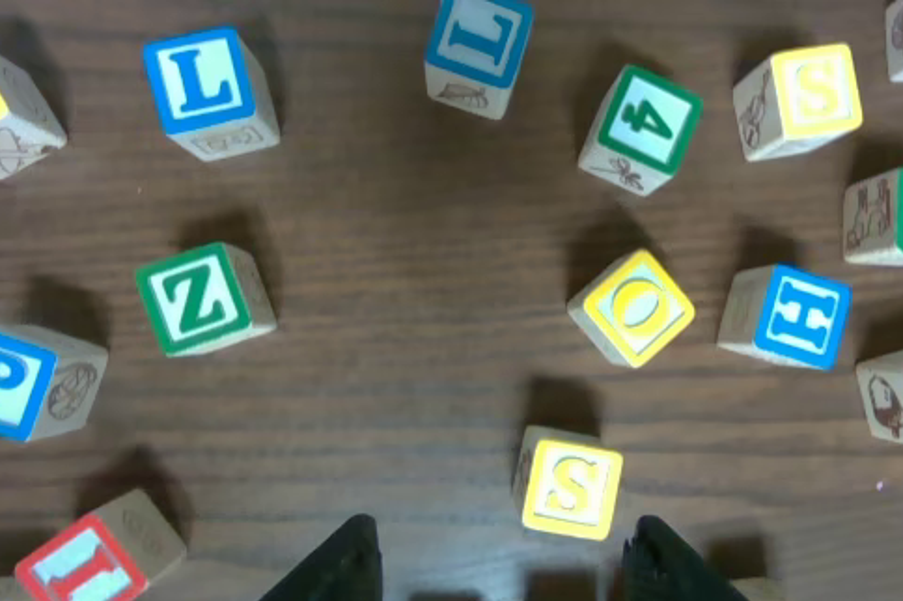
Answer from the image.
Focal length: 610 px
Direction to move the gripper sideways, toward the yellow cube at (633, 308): right.
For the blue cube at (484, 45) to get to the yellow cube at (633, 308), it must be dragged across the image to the right.
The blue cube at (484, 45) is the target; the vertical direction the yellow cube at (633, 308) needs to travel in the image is up.
